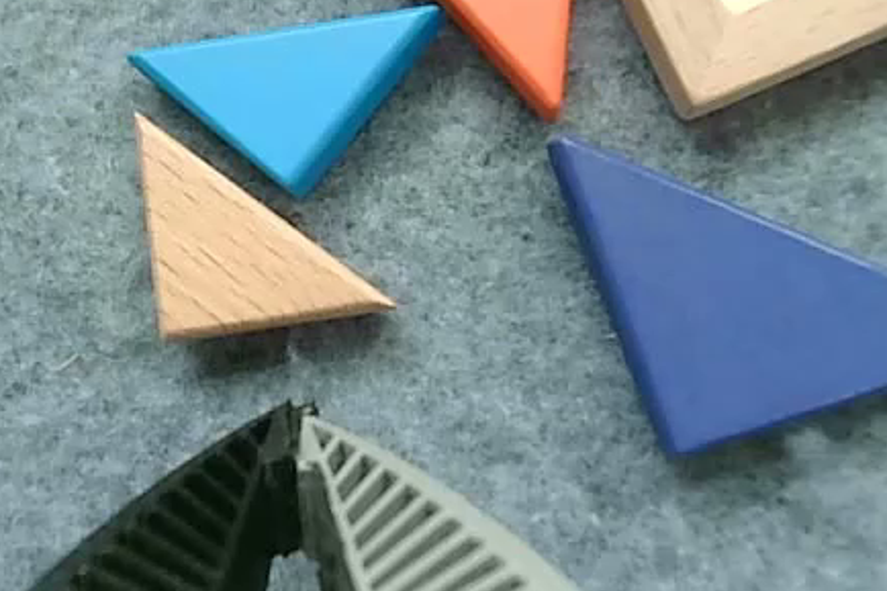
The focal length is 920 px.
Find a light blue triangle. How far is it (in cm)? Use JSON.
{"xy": [291, 93], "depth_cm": 13.4}
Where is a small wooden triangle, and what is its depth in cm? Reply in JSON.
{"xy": [236, 270], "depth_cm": 13.3}
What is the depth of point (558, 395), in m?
0.134
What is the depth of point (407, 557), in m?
0.094
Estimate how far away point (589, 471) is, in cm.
13.2
